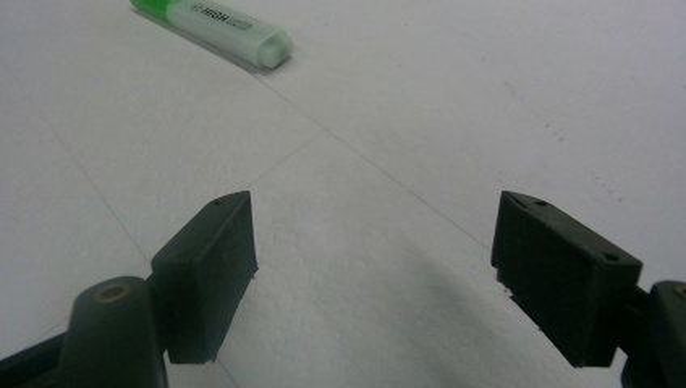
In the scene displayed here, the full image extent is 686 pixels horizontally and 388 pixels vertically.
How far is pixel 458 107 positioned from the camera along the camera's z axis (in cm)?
17.3

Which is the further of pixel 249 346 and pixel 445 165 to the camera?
pixel 445 165

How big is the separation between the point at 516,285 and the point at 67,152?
19.1cm

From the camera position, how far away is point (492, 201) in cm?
14.3

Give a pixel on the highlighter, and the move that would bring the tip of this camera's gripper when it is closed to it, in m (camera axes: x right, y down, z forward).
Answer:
[215,25], offset (-0.078, -0.099, 0.079)

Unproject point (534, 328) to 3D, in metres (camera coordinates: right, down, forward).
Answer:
(0.064, 0.045, 0.116)

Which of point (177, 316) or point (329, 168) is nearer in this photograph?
point (177, 316)

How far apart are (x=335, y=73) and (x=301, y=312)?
0.125 m

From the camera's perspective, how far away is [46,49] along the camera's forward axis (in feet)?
0.676

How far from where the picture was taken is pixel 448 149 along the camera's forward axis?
158 mm

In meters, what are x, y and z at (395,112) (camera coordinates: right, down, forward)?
(0.026, -0.040, 0.171)

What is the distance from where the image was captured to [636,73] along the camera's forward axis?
18.6 cm

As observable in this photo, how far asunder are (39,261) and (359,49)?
17.8 centimetres

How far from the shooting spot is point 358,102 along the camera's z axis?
17.5 centimetres

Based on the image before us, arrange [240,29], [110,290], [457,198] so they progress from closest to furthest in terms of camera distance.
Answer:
[110,290], [457,198], [240,29]

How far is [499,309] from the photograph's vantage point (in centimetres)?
12.0

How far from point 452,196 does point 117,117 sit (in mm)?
164

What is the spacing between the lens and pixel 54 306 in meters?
0.123
